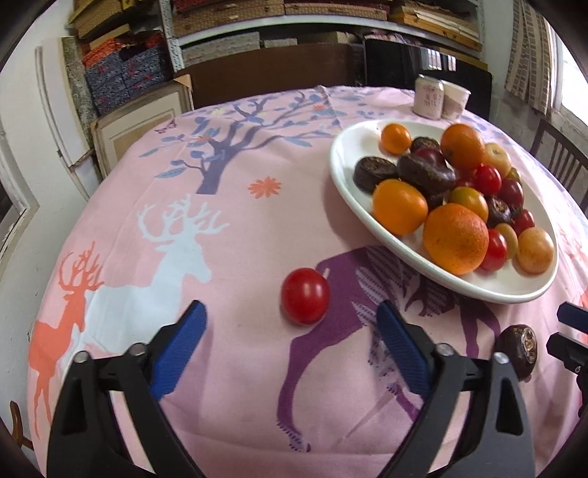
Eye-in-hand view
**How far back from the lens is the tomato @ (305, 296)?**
~11.5 cm

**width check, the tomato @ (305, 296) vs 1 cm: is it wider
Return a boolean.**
True

